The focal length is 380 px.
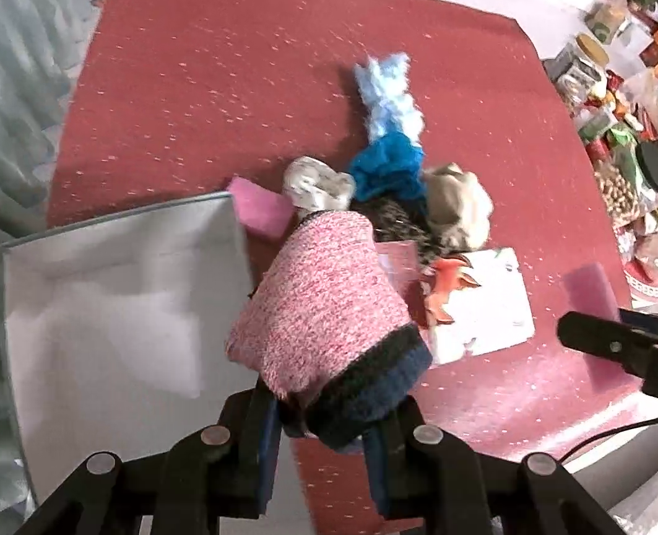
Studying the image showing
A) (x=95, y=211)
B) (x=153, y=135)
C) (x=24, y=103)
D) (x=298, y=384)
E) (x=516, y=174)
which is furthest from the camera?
(x=24, y=103)

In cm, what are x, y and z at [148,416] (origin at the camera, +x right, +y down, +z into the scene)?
(-16.0, 13.3, 29.4)

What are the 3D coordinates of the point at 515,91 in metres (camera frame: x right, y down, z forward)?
(0.297, -0.277, 0.505)

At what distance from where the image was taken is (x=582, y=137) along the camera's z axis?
72.7 centimetres

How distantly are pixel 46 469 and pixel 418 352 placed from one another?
0.30 meters

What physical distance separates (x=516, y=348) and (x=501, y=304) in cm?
10.0

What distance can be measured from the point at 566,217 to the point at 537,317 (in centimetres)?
16.2

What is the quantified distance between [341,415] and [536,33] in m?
2.14

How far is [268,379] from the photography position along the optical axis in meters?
0.09

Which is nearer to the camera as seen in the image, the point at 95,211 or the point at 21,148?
the point at 95,211

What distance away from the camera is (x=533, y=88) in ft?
1.71

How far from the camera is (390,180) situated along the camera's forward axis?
0.37 m

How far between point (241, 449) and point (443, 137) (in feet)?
1.48

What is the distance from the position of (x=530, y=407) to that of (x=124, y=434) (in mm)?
421

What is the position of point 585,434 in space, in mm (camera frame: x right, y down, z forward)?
(329, 213, 369)

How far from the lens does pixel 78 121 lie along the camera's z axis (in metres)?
0.36

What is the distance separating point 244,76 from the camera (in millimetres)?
418

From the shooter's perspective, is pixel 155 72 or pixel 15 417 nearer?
pixel 15 417

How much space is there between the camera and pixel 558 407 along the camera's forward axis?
37.2 cm

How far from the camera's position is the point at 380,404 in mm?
86

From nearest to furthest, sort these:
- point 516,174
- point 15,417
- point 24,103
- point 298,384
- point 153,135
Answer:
point 298,384
point 15,417
point 153,135
point 516,174
point 24,103

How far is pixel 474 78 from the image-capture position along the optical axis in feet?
1.62

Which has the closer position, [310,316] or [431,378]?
[310,316]
